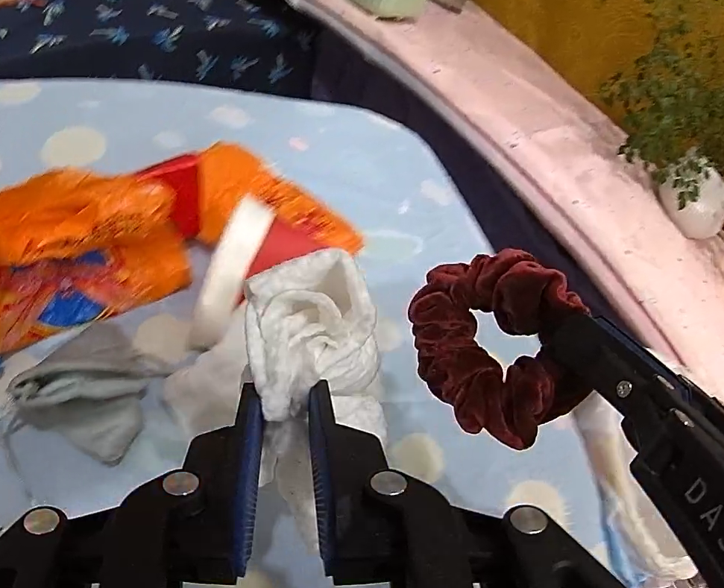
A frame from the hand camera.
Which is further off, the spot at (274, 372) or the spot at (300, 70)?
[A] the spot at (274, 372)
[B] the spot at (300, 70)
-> B
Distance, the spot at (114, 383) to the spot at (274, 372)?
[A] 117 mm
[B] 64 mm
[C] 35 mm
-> A
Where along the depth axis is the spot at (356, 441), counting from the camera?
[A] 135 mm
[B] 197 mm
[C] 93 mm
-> C
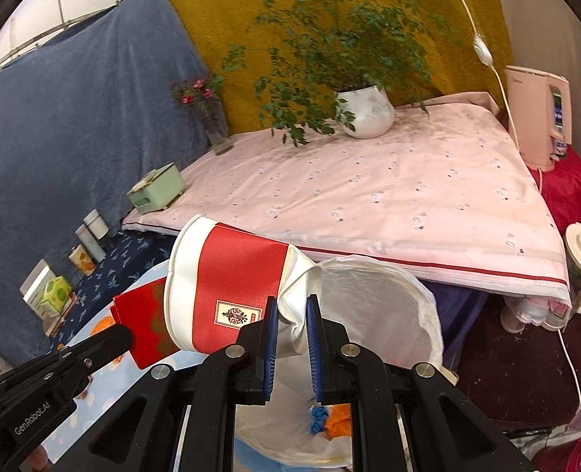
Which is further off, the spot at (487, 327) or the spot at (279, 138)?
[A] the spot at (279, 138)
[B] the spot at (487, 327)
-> A
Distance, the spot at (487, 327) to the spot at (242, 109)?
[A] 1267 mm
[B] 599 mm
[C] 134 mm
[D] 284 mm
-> A
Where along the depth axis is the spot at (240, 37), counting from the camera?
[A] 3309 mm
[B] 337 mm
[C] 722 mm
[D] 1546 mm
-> C
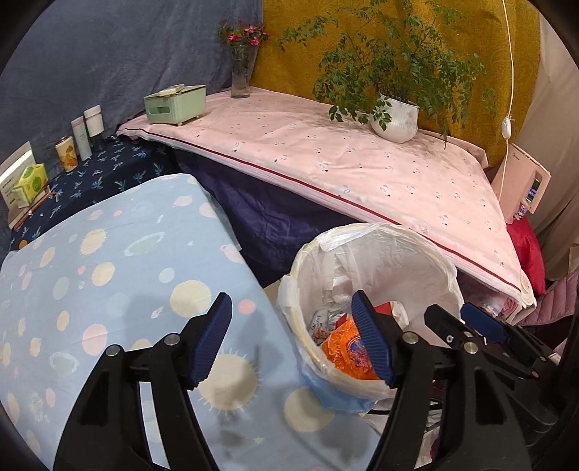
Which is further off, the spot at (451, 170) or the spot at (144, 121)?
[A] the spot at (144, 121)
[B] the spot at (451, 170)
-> A
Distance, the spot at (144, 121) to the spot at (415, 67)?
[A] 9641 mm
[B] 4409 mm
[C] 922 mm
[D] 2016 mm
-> C
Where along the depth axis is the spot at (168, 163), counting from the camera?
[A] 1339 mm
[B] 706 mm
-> B
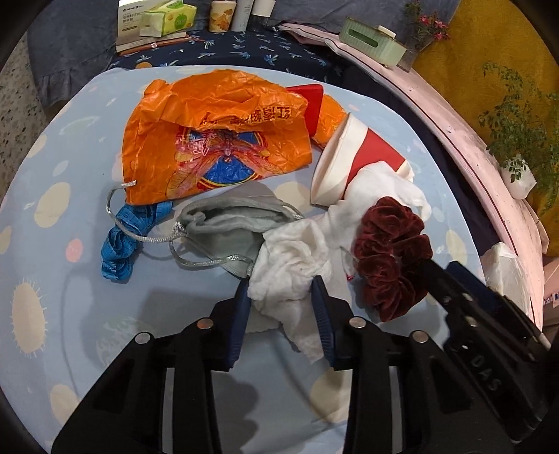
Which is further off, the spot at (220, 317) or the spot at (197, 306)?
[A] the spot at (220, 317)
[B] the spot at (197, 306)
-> B
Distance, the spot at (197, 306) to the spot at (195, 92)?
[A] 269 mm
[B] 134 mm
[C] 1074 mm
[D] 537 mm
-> B
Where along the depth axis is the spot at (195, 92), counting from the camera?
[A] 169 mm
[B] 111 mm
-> B
